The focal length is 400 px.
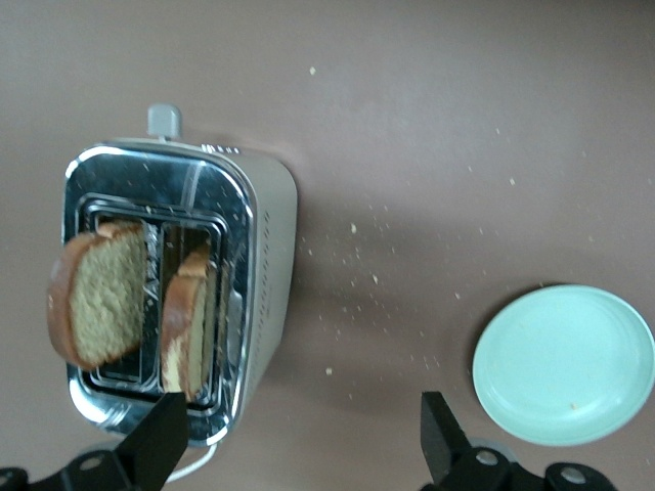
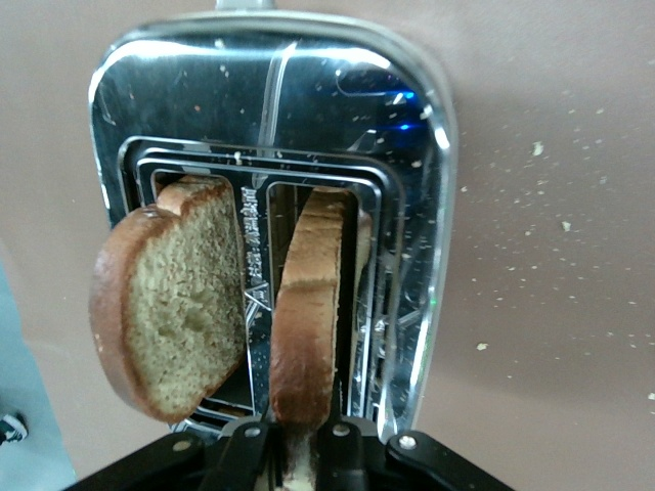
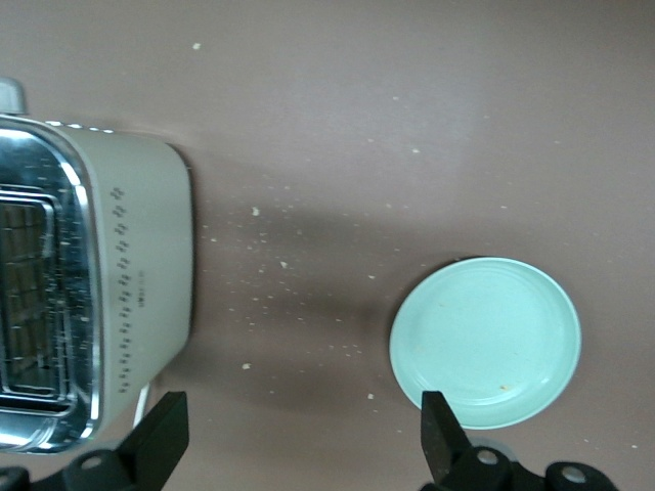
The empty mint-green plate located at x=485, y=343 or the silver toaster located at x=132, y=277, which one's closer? the silver toaster
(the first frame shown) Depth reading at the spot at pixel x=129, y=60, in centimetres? 44 cm
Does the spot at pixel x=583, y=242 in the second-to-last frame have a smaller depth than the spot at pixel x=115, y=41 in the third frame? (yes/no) yes
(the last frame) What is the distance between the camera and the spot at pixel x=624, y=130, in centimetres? 39 cm
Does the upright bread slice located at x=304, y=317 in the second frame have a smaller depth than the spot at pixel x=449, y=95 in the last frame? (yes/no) yes
